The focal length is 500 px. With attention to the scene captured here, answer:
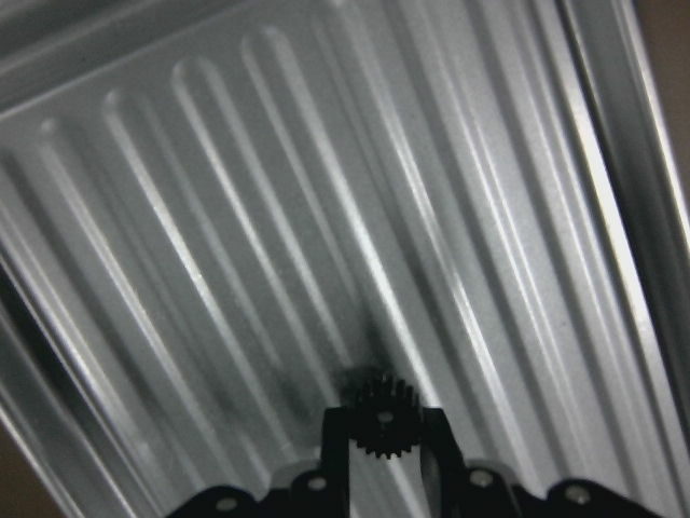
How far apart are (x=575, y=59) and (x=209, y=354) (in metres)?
0.139

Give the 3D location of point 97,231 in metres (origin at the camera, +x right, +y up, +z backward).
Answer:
(-0.073, 0.008, -0.147)

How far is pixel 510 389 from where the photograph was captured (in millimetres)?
166

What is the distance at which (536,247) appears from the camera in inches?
6.10

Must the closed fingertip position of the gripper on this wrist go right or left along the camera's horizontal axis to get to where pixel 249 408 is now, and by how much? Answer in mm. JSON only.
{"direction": "left", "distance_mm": 43}

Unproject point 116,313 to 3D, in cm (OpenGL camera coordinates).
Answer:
(-7.0, -1.7, -15.3)

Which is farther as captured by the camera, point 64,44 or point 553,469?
point 553,469

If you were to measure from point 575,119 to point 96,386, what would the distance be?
16.7cm

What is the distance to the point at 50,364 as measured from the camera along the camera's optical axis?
155mm

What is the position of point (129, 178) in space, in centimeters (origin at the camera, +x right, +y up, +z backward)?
(-6.2, 2.3, -14.4)

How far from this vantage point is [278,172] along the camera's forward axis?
14.6 centimetres

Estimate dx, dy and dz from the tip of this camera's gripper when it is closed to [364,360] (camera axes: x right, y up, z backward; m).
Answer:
(-0.006, 0.025, 0.000)

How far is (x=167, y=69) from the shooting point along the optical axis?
0.138 metres

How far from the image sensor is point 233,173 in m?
0.145

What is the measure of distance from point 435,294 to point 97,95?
113 millimetres

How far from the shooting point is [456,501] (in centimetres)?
11.0

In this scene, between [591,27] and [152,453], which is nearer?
[591,27]

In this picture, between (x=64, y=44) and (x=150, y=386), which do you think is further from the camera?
(x=150, y=386)

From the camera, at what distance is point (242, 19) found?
13.6 cm

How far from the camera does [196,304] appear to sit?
0.153 meters

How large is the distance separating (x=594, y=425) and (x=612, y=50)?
0.394 ft

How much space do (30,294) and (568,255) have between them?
0.164 m

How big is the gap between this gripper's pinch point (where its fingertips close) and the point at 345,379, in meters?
0.023

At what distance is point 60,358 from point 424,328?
11.3 centimetres
